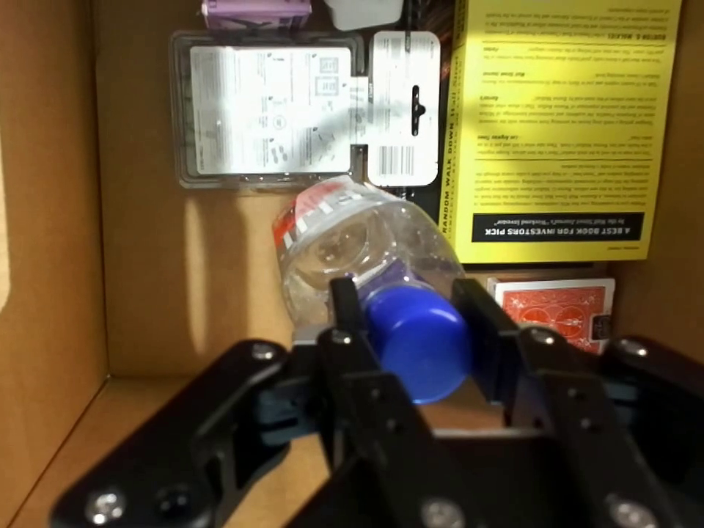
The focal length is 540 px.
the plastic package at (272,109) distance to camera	347 mm
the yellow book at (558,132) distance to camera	363 mm
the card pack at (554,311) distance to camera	416 mm
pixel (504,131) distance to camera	358 mm
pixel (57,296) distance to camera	288 mm
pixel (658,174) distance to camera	379 mm
